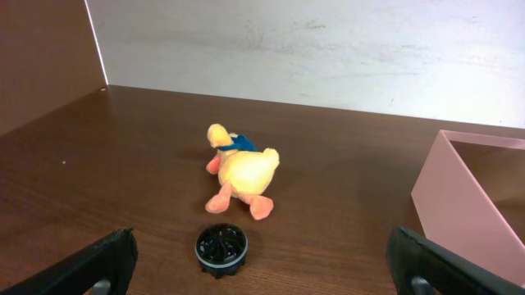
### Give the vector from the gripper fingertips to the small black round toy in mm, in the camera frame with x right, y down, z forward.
-40, 62, 163

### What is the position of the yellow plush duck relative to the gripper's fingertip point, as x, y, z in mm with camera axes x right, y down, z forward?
-24, -11, 227

